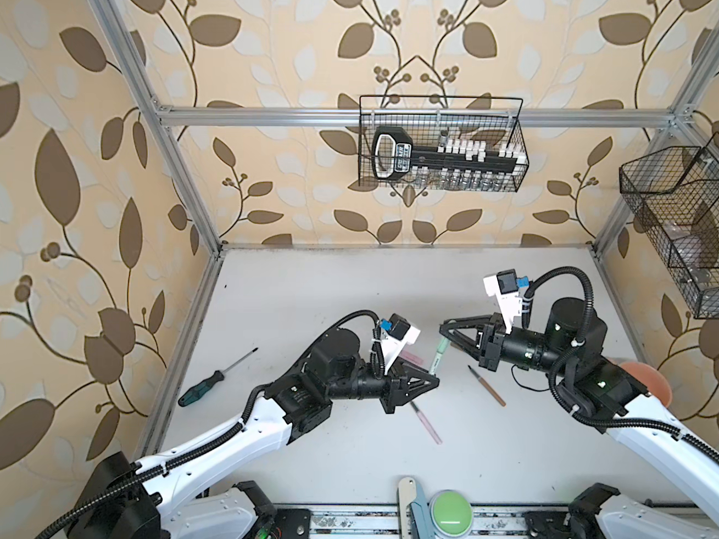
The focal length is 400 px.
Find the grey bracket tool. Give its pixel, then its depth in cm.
(412, 505), 75.0 cm
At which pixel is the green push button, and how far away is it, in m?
(451, 512), 0.750 m
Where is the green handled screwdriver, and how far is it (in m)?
(205, 386), 0.920 m
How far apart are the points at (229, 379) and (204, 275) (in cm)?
40.3
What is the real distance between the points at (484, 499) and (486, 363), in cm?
36.6
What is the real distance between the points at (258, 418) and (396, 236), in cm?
80.6
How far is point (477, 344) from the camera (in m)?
0.620
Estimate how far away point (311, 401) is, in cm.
57.8
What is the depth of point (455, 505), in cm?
76.6
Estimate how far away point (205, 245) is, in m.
1.231
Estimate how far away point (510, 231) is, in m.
1.219
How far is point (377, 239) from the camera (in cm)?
124.5
